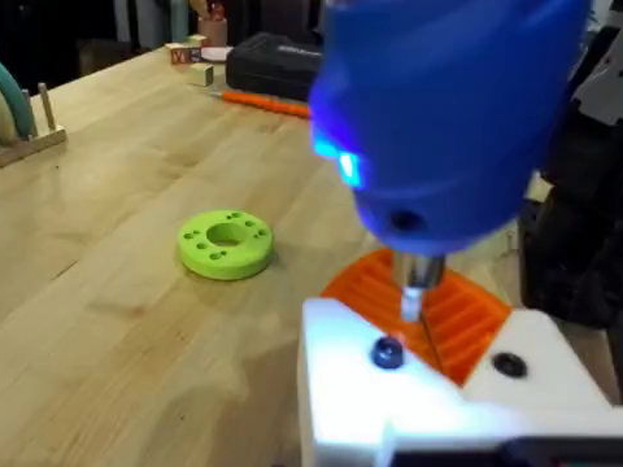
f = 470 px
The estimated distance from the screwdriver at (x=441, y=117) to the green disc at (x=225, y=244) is 15 inches.
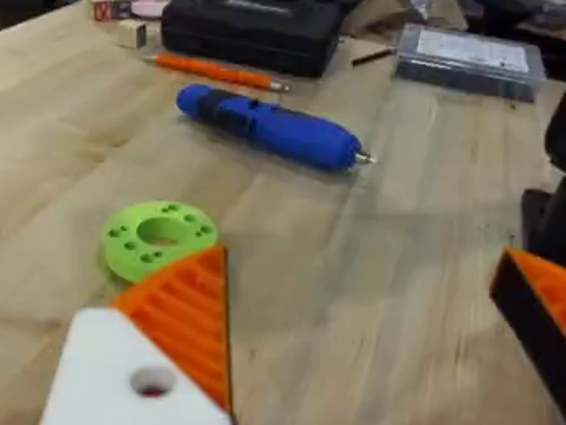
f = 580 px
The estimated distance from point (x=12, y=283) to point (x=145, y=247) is 4 inches.
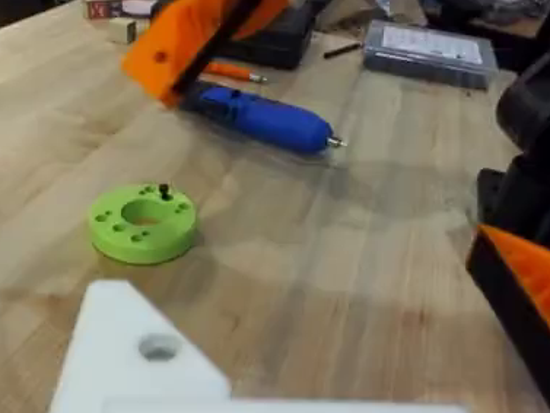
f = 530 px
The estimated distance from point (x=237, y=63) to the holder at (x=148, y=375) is 28 inches.
